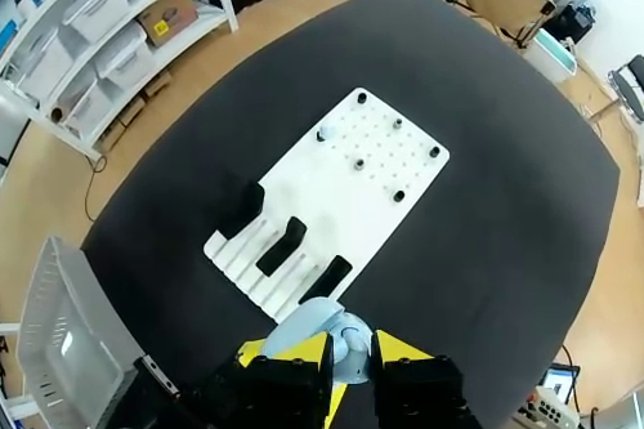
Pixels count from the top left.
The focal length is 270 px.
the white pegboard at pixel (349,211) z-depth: 30.9 centimeters.
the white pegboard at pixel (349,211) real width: 15.9 centimeters.
